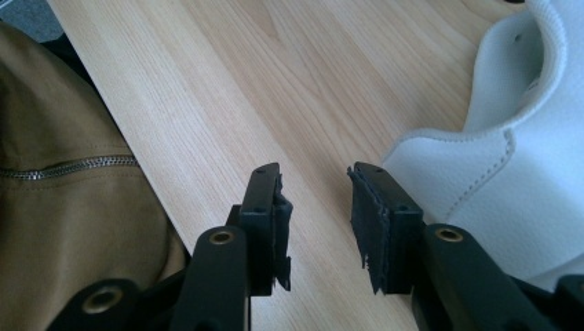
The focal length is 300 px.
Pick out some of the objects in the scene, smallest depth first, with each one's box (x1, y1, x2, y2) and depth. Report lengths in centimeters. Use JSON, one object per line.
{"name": "white leather bag", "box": [383, 0, 584, 290], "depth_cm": 9.5}
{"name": "brown jacket with zipper", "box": [0, 23, 180, 330], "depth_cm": 19.0}

